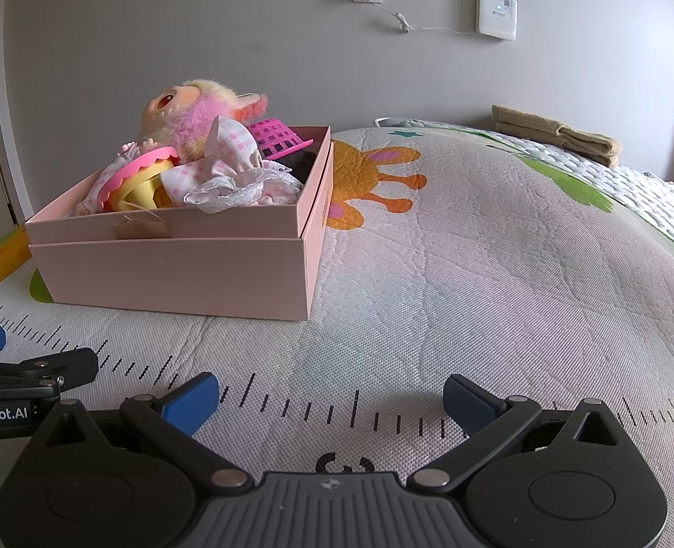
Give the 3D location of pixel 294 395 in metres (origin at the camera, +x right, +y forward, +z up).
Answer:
(-0.020, 0.151, -0.056)

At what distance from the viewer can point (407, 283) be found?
0.733 ft

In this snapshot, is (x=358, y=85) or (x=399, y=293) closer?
(x=399, y=293)

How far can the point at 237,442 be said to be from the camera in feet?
0.421

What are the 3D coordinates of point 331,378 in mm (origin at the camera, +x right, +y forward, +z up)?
(-3, 160, -50)

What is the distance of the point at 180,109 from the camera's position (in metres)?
0.207

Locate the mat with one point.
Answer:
[464, 262]

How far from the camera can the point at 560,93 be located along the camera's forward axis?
2.874ft

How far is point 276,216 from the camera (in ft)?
0.517

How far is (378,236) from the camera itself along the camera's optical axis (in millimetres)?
272

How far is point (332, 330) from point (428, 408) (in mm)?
69

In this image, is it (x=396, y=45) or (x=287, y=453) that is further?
(x=396, y=45)

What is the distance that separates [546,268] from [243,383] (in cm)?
23.0

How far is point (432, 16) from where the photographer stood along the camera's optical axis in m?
0.797

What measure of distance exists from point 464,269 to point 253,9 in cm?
104.3

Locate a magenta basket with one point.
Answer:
(277, 137)

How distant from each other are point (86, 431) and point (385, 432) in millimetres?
116

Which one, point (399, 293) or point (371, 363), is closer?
point (371, 363)

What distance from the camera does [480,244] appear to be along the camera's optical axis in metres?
0.261

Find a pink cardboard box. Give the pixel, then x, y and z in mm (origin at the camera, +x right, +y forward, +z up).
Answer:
(173,278), at (-91, 177, -1)
